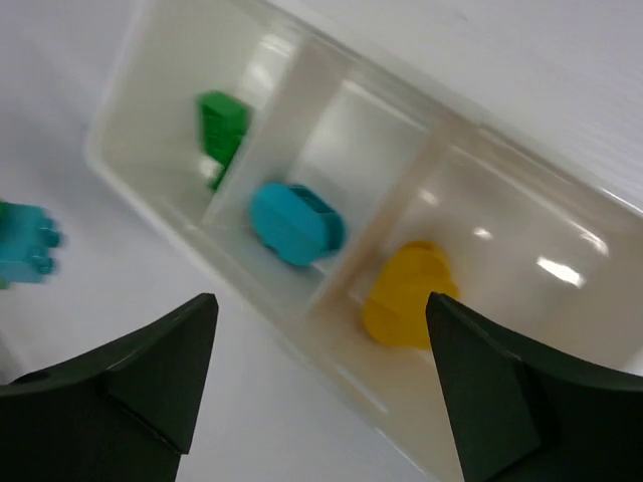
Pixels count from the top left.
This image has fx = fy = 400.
Quick one: depth of the yellow brick seen at (407,296)?
Answer: 0.229 metres
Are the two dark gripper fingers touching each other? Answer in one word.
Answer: No
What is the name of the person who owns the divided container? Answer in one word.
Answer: Unknown
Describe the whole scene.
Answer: A pale, divided plastic container sits on a light surface, with a green, a blue and a yellow object each in its own compartment. A teal, studded toy brick lies outside the container at the left, next to something green. Two dark gripper fingers reach in from the bottom of the view, and the image is somewhat blurry.
